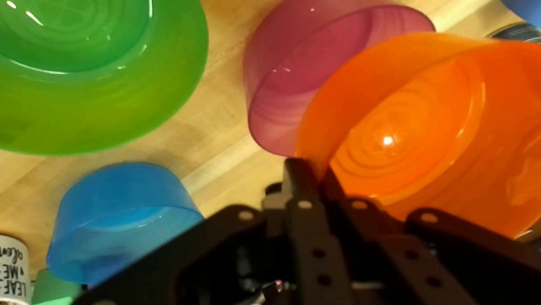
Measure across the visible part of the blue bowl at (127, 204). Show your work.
Real size ≈ 10.6 cm
Opposite edges: (46, 258), (177, 178)
Size in the image = sqrt((177 - 46)^2 + (258 - 178)^2) = 153 px
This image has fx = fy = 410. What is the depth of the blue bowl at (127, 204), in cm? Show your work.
Distance = focal length * real size / size in the image = 410 * 10.6 / 153 = 28.4 cm
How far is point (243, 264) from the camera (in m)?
0.12
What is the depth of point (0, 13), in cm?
19.2
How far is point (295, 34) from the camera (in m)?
0.22
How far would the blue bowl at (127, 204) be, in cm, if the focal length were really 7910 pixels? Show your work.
Distance = focal length * real size / size in the image = 7910 * 10.6 / 153 = 548.0 cm
